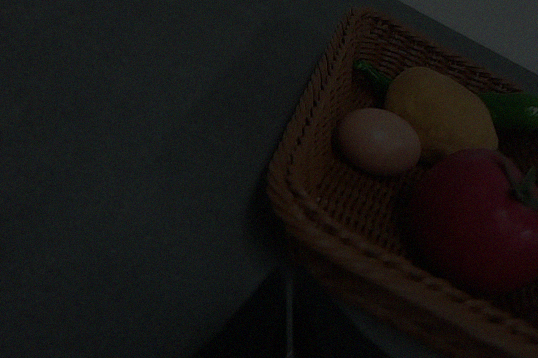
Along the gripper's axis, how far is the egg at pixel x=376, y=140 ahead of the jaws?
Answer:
7.4 in
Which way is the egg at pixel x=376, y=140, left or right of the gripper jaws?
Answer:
right
